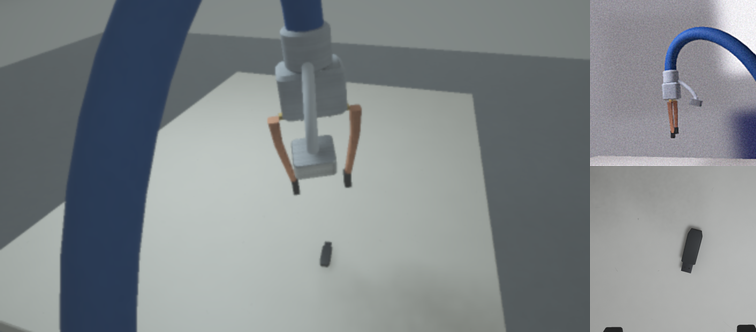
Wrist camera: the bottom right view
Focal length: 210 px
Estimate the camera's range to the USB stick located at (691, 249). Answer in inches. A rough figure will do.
about 9 inches

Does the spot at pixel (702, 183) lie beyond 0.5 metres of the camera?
nope

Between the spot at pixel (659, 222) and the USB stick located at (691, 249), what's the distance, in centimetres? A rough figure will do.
about 5 centimetres

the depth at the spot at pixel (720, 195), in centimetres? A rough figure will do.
about 21 centimetres

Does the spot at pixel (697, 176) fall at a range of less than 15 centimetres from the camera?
nope

